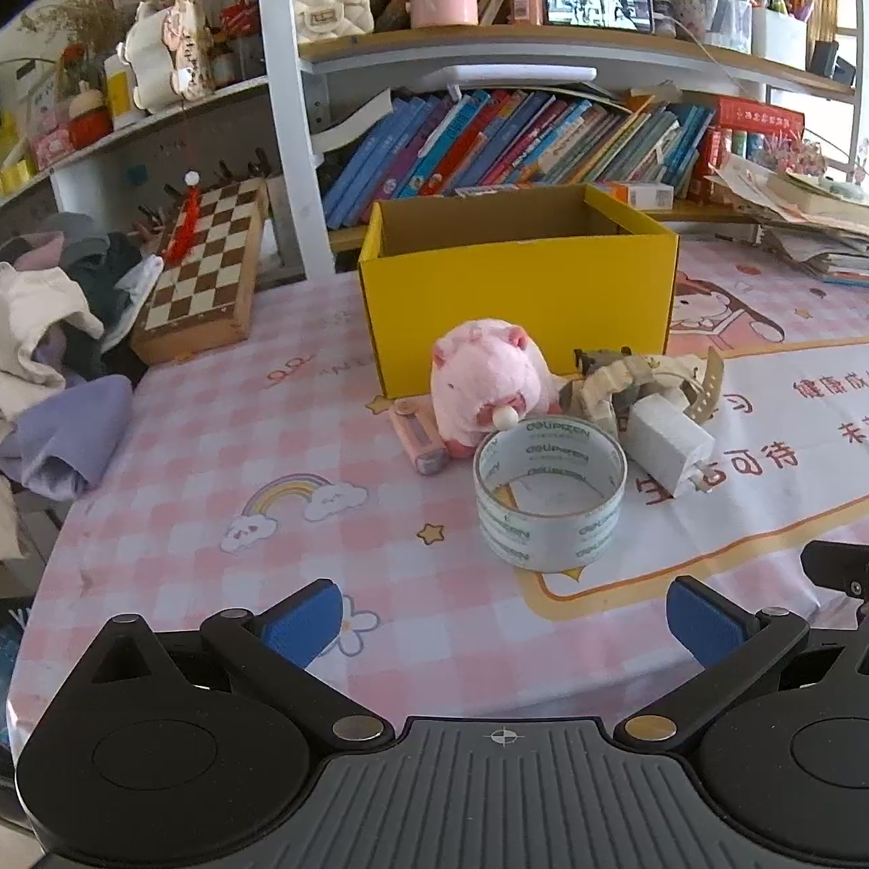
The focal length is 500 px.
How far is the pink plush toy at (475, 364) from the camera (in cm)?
27.4
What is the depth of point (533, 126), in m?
0.617
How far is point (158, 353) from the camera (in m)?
0.465
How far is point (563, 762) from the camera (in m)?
0.053
